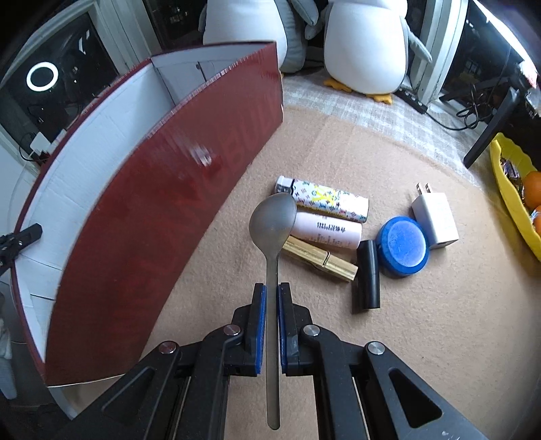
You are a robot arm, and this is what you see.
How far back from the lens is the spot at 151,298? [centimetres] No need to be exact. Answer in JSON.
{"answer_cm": 13}
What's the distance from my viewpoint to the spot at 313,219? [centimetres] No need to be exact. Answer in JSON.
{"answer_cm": 15}
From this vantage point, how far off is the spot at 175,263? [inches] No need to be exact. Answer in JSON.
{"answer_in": 6}
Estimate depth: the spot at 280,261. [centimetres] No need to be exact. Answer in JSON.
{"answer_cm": 16}
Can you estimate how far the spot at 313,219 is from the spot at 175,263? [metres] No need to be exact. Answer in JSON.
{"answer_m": 0.11}
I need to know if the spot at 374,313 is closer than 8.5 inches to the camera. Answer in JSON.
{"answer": true}
